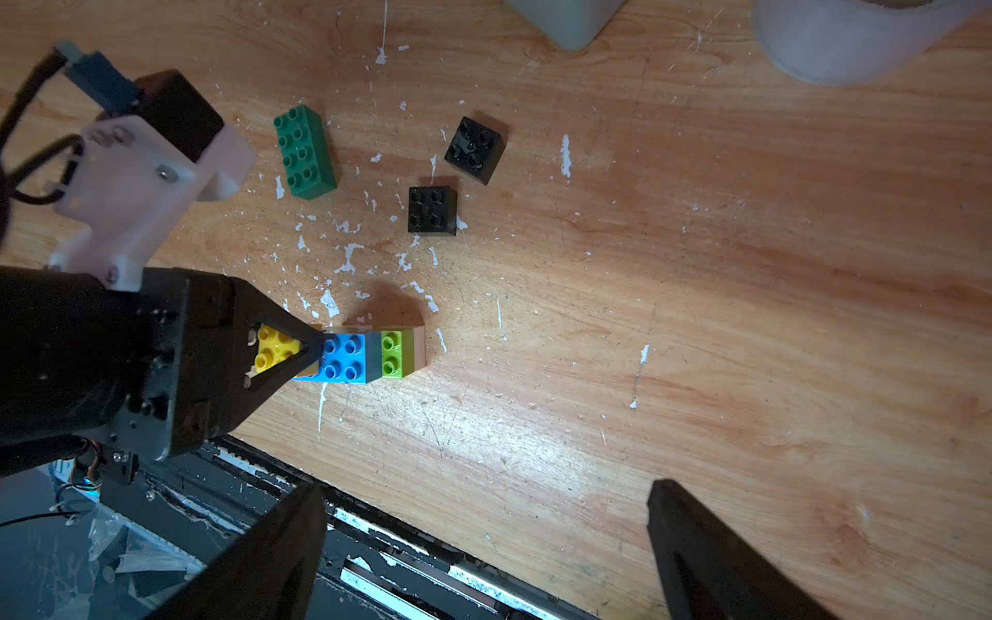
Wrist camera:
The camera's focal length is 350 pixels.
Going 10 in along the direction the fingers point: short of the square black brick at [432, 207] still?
No.
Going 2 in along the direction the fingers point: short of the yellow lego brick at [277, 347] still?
Yes.
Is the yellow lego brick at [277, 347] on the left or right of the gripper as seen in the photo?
left
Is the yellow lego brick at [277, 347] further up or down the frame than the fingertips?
Up.
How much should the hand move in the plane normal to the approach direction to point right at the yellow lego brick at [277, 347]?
Left 5.1 in, down 1.2 in.
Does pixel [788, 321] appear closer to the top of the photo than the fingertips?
Yes.
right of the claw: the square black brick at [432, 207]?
No.
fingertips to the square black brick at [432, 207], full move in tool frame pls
Left 1.7 in, up 1.2 in, forward 7.8 in.
